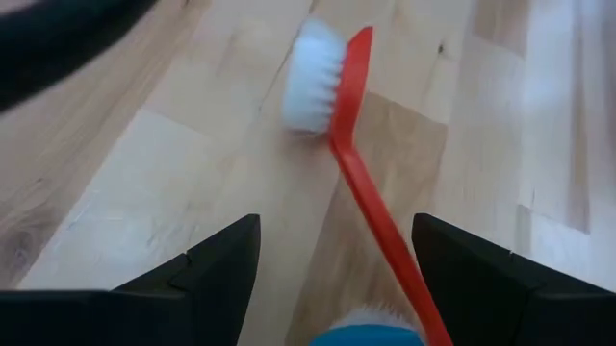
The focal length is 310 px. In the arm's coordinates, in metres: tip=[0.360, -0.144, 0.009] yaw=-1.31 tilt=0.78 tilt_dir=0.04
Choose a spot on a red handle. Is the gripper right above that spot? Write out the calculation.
Red handle: pixel (371, 208)
Where the gripper would land: (325, 241)
Gap right in the image ~ 0.012 m
Gap up in the image ~ 0.008 m
Image right, in the arm's axes = (cos(yaw), sin(yaw)) = (cos(-1.31), sin(-1.31)) = (0.258, -0.966)
Image up, in the arm's axes = (-sin(yaw), cos(yaw)) = (0.966, 0.258)
Move = gap right * image right + gap up * image up = 0.012 * (0.258, -0.966) + 0.008 * (0.966, 0.258) = (0.011, -0.010) m
Target = tip + move = (0.360, -0.144) + (0.011, -0.010) = (0.371, -0.154) m
Length of the move = sqrt(0.011**2 + (-0.010)**2) = 0.015 m
Lined up (within 0.02 m)? 0.015 < 0.02, so yes
